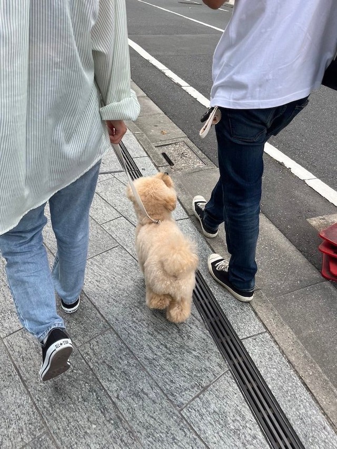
Prompt: How far back from the lens is the fluffy cream poodle?
[A] 3.7 ft
[B] 5.5 ft
Response: B

Prompt: Where along the depth axis is the rolled shirt cuff at (122, 109), counting from the camera?
[A] 9.8 ft
[B] 4.4 ft
Response: B

Prompt: please estimate depth for the black converse sneaker at (55, 354)
[A] 9.5 ft
[B] 4.7 ft
[C] 18.9 ft
[D] 37.9 ft
Response: B

Prompt: So how far is the dark blue jeans at (244, 182) from the fluffy cream poodle at (164, 248)?
[A] 0.8 ft
[B] 1.2 ft
Response: B

Prompt: In three-dimensional space, how far apart are the black converse sneaker at (55, 354) and point (106, 8)?
[A] 3.2 ft
[B] 2.3 ft
Response: A

Prompt: Depth estimate for the dark blue jeans at (244, 182), please.
[A] 5.7 ft
[B] 1.8 ft
[C] 3.2 ft
[D] 1.0 ft
Response: A

Prompt: Please report the distance between the lens and point (139, 291).
[A] 6.4 ft
[B] 13.9 ft
[C] 9.5 ft
Response: A

